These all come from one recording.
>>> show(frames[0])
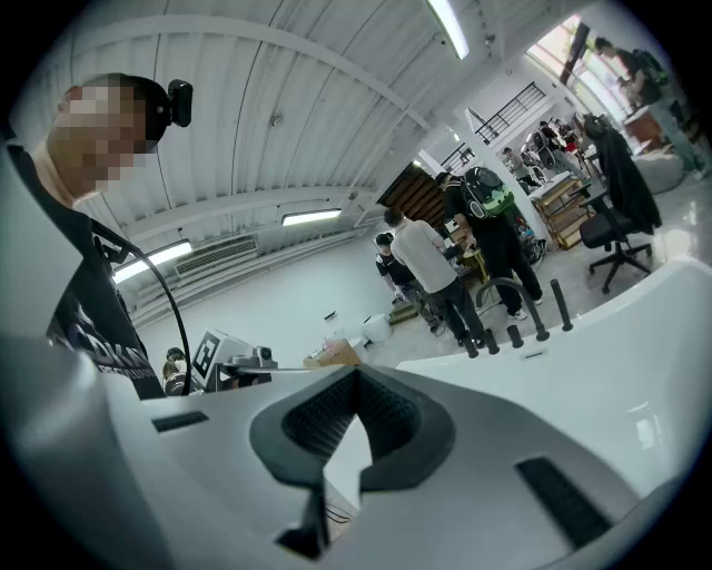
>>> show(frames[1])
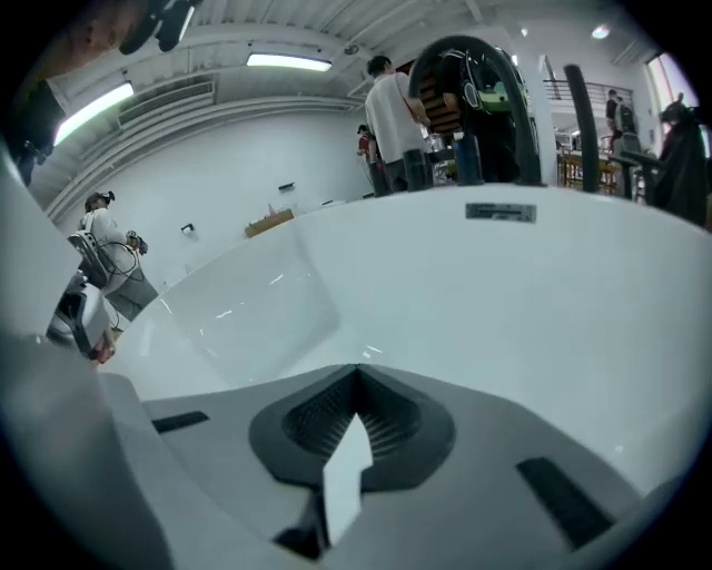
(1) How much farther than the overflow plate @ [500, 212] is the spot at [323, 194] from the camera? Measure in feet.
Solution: 8.7 ft.
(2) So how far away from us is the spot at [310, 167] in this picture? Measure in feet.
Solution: 8.3 ft.
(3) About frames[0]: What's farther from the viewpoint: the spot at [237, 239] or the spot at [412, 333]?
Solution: The spot at [412, 333].
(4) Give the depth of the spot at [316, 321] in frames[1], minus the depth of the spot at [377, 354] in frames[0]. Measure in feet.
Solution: -6.4 ft.
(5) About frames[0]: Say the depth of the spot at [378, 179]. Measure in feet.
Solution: 9.5 ft.
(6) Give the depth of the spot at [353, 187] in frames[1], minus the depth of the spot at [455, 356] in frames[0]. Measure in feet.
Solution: 8.2 ft.
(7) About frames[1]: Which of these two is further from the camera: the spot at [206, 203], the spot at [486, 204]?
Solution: The spot at [206, 203].
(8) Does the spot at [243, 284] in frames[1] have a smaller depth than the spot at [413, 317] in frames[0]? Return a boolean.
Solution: True
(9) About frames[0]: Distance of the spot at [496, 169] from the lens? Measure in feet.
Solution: 5.4 ft.
